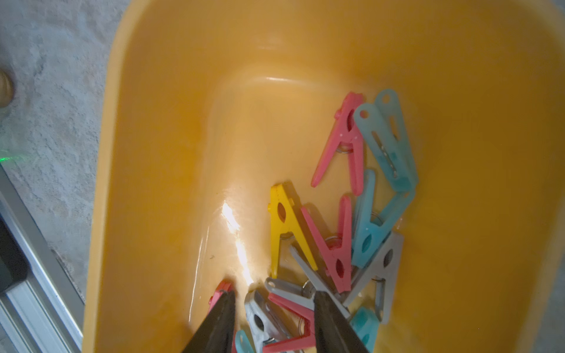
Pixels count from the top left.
Which is farther from the spot the photo was taken from, the point at [56, 177] or the yellow storage box @ [171, 153]?
point at [56, 177]
Looking at this photo, is the point at [414, 240] or the point at [446, 275] farther from where the picture was taken?
point at [414, 240]
If I drew a straight line from the yellow storage box @ [171, 153] to the point at [356, 95], how long would it be, in centimetres? Number only.
11.0
How far is the point at [356, 95] from where the picture was taken, in centimetres? Number only.
11.8
How far is the point at [142, 255] from where the picture was taken, in centimetres? Number only.
9.7
